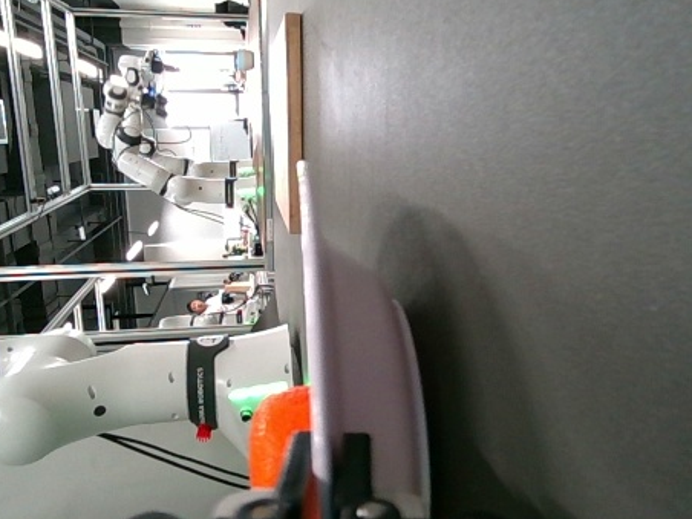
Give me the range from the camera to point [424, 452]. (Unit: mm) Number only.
169
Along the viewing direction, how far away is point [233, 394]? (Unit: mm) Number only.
768
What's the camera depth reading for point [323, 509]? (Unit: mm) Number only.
135
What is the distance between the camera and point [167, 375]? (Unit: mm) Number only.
758
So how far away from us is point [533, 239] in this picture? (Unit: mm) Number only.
136
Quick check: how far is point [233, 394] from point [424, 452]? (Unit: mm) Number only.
633
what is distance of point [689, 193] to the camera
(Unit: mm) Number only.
87
